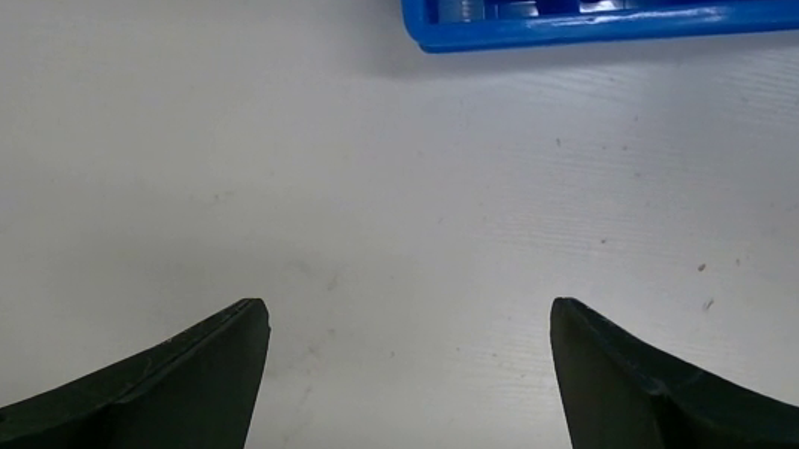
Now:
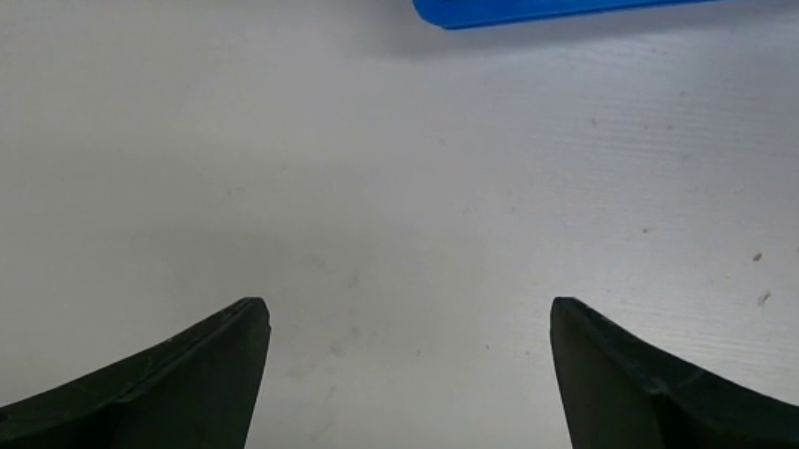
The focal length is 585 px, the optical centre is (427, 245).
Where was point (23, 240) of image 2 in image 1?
[3, 239]
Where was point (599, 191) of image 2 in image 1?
[563, 204]
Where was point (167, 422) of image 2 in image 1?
on the gripper
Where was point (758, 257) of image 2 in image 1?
[702, 267]
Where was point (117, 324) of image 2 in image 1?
[94, 324]
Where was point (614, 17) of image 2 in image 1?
[577, 48]
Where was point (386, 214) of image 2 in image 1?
[366, 221]
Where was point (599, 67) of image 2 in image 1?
[564, 93]
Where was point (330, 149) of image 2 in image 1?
[315, 159]
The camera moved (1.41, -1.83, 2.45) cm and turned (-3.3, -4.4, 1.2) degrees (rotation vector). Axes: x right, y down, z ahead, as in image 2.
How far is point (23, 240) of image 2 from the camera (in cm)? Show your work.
Match in image 1: (3, 239)
Lens distortion: small
Without the rotation = (3, 239) rotated by (3.3, 4.4, -1.2) degrees = (67, 214)
Shift in x = 67 − 23 = 44 px
Pixels from centre = 67 − 427 = -360 px
Depth = (focal length × move right − pixels from centre × move ahead) / shift = (585 × 1.41 − (-360) × 2.45) / 44 = (824.85 − (-882)) / 44 = 1706.85 / 44 = 38.8 cm
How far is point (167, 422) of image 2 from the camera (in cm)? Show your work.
Match in image 1: it moves with the camera, so can't triangulate
Estimated depth ≈ 9.5 cm
